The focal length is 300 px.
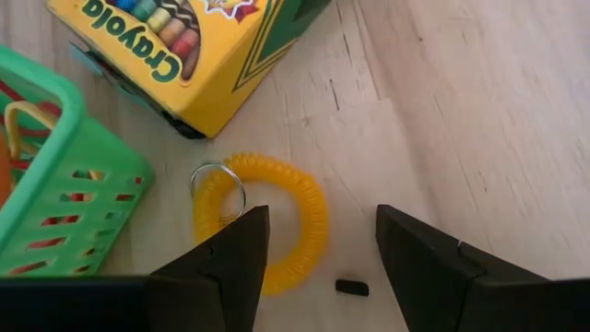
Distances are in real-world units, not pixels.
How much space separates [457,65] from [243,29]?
0.269 ft

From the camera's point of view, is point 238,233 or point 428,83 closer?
point 238,233

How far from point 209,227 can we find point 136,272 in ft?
0.115

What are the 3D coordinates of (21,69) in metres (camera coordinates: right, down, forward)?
(-0.062, -0.022, 0.067)

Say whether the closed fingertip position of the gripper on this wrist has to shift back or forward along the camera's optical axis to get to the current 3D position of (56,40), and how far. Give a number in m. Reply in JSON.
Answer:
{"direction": "forward", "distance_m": 0.028}

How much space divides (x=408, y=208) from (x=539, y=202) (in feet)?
0.148

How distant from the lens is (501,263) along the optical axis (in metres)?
0.064

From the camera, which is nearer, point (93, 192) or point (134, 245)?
point (93, 192)

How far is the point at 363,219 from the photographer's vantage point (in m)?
0.110

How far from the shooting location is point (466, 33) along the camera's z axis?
0.117 m

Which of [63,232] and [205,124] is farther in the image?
[205,124]

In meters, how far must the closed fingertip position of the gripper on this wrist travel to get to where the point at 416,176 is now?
0.037

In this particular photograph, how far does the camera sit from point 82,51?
12.3 centimetres

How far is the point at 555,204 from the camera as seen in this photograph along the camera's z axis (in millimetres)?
103

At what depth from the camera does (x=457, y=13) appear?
11.9 cm

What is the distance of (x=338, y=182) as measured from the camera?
0.113 m

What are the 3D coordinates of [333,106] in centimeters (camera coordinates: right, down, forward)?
(1.4, -2.5, 11.8)

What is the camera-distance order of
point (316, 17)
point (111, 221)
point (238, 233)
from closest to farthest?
point (238, 233) → point (111, 221) → point (316, 17)

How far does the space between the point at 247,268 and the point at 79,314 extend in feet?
0.149

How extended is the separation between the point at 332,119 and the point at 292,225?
0.044m

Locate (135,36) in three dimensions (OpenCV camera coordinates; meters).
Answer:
(-0.056, -0.046, 0.102)

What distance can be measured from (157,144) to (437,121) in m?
0.112

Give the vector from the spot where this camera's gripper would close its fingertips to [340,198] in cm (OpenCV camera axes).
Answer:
(0.6, -0.8, 0.2)

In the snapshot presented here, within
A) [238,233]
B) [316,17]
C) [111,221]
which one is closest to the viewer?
[238,233]

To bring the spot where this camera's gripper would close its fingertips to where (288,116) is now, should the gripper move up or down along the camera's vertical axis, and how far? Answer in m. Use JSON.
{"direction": "up", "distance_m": 0.040}

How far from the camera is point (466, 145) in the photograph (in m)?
0.110

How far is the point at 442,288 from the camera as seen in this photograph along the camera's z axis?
0.067m
